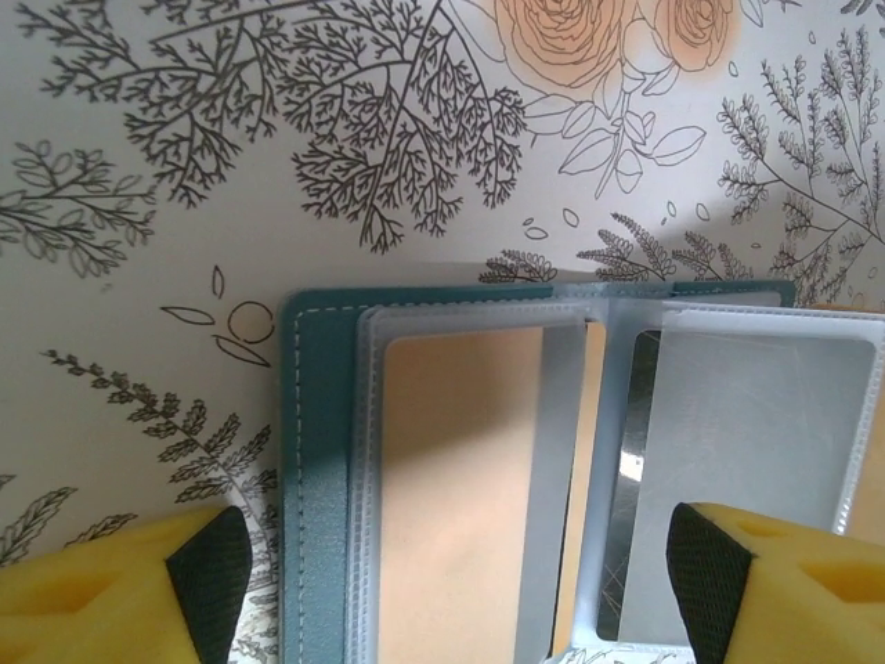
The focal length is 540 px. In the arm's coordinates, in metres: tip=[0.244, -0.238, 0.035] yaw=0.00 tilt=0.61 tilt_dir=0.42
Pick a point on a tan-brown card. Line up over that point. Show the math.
Tan-brown card: pixel (457, 484)
Going straight down, the gripper lands at: (422, 499)
Error right in the image: about 0.008 m
Error up in the image: about 0.001 m
Image right, in the arm's axes = (cos(yaw), sin(yaw)) = (cos(0.00), sin(0.00)) = (1.000, 0.000)
Image up, in the arm's axes = (-sin(yaw), cos(yaw)) = (0.000, 1.000)
Move = error right * image right + error up * image up = 0.008 * (1.000, 0.000) + 0.001 * (0.000, 1.000) = (0.008, 0.001) m
New position = tip + move = (0.244, -0.238) + (0.008, 0.001) = (0.252, -0.237) m
Length of the move = sqrt(0.008^2 + 0.001^2) = 0.008 m
Already lined up (within 0.02 m)? 0.008 < 0.02, so yes
